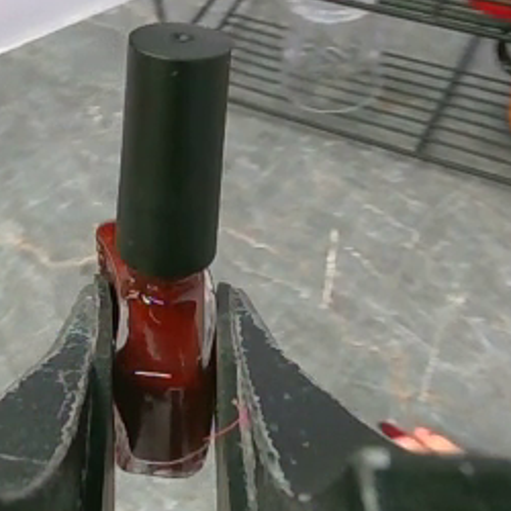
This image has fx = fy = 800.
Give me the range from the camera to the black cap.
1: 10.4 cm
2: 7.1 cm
1
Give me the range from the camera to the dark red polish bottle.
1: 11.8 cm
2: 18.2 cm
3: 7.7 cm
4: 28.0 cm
1
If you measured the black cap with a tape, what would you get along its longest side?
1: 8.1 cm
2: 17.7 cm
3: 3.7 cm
3
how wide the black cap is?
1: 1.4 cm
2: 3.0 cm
1
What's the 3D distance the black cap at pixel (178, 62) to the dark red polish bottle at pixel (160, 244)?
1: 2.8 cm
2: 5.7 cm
1
